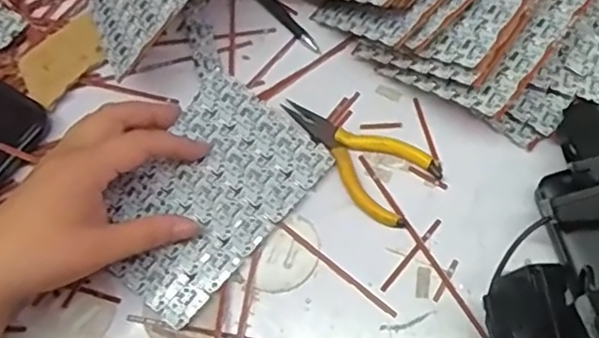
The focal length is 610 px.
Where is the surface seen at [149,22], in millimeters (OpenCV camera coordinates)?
(-96, -97, 439)

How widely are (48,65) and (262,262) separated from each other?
0.225 meters

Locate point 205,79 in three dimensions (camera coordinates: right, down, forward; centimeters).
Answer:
(-6.4, -6.4, 46.4)

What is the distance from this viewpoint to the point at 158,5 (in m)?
0.441

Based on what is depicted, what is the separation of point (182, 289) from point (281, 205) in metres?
0.082

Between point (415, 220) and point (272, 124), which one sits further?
point (272, 124)

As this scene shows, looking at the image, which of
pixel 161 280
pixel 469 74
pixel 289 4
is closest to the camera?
pixel 469 74

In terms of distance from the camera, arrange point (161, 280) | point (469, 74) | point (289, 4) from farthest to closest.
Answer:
point (289, 4), point (161, 280), point (469, 74)

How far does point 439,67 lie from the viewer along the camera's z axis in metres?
0.383

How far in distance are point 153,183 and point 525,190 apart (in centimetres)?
25.3

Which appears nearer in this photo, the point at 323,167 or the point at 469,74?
the point at 469,74

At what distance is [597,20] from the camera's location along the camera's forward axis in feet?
1.321

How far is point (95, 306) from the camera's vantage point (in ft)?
1.398

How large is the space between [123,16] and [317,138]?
0.541ft

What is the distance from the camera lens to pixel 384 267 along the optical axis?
389 millimetres

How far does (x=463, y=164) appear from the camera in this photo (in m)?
0.405

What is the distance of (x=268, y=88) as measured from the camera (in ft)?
1.504

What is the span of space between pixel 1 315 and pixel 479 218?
0.947ft

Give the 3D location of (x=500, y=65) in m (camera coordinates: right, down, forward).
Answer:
(0.128, -0.066, 0.373)

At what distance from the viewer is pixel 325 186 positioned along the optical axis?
41.5 cm

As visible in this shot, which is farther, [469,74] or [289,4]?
[289,4]

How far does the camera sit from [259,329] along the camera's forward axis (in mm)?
393

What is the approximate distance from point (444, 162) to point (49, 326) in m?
0.279
